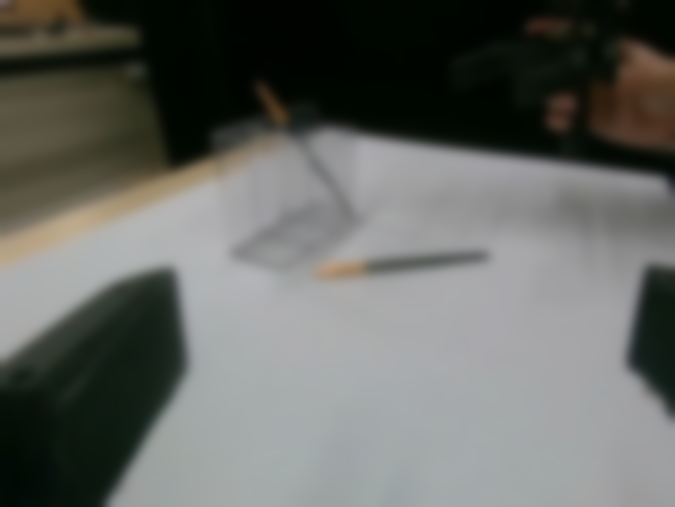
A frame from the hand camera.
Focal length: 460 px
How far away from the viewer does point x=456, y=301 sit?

Depth: 33 centimeters.

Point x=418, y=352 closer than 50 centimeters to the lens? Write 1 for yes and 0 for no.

1

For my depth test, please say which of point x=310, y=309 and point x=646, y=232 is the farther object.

Point x=646, y=232 sits farther back.

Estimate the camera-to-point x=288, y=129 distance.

About 40 centimeters from the camera.

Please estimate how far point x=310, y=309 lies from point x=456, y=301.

Straight line: 10 centimeters.

